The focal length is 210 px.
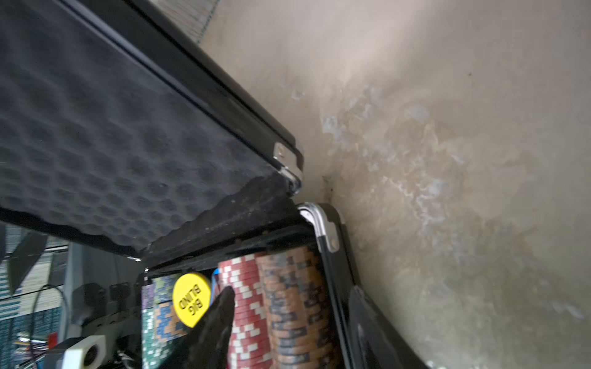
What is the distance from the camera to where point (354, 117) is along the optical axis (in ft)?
0.450

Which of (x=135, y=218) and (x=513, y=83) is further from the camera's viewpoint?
(x=135, y=218)

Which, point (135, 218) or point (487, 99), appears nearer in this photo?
point (487, 99)

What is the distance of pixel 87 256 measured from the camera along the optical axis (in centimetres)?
33.4

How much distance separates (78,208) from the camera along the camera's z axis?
18.7 centimetres

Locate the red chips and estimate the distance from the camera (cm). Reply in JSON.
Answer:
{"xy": [246, 303], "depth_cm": 13.3}

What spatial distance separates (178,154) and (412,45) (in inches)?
5.73

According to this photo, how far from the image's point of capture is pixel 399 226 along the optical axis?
0.377 feet

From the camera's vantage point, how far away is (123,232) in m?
0.225

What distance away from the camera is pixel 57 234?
0.721 ft

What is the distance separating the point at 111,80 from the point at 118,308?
35.5 cm

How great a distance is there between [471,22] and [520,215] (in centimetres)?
8.7

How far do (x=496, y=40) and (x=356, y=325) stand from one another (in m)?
0.131

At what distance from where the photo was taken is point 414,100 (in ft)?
0.376

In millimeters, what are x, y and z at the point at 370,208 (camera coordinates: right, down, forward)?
(47, 15, 127)

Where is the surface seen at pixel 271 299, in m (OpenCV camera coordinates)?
(-0.012, 0.062, 0.118)

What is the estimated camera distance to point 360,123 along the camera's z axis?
0.134 m
